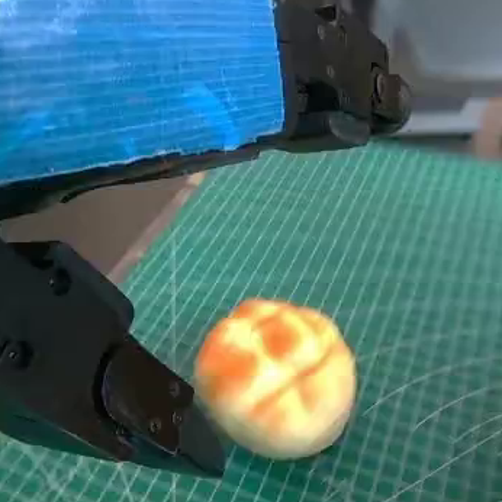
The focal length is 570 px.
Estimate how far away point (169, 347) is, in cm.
31.8
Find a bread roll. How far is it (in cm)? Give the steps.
Pixel: (274, 366)
Edges: (205, 341), (350, 414)
Apparent size = √((350 − 205)² + (414 − 341)²) = 162 px
True size ≈ 7.5 cm
Depth = focal length × true size ÷ apparent size = 570 × 7.5 ÷ 162 = 26.4 cm
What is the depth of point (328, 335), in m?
0.269
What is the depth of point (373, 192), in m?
0.406
